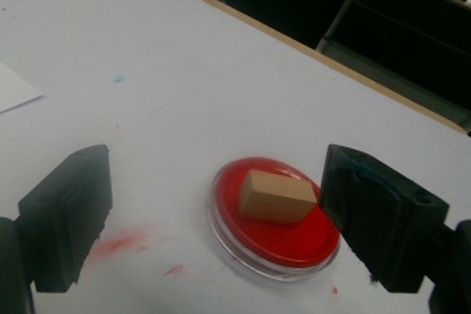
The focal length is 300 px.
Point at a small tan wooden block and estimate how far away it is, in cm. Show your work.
Location: (276, 196)
Edges: (272, 222), (283, 175)
Apparent size = √((283 − 272)² + (222 − 175)²) = 48 px
Real size ≈ 2.6 cm
Depth = focal length × real size / apparent size = 300 × 2.6 / 48 = 16.2 cm
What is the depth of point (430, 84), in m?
1.312
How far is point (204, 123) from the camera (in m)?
0.239
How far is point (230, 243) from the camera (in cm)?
15.6
